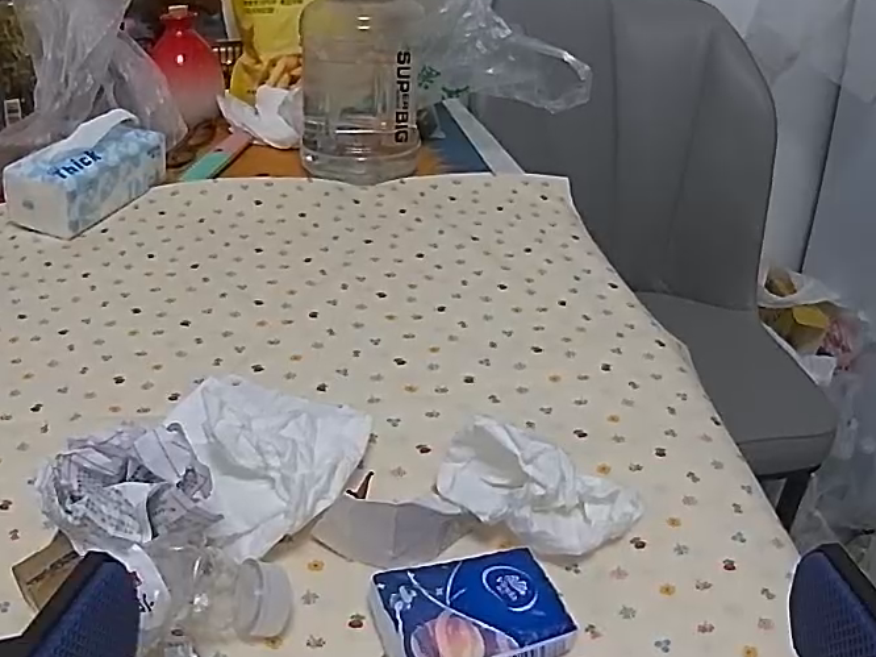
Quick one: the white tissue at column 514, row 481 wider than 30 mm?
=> Yes
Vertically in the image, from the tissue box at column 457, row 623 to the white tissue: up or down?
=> up
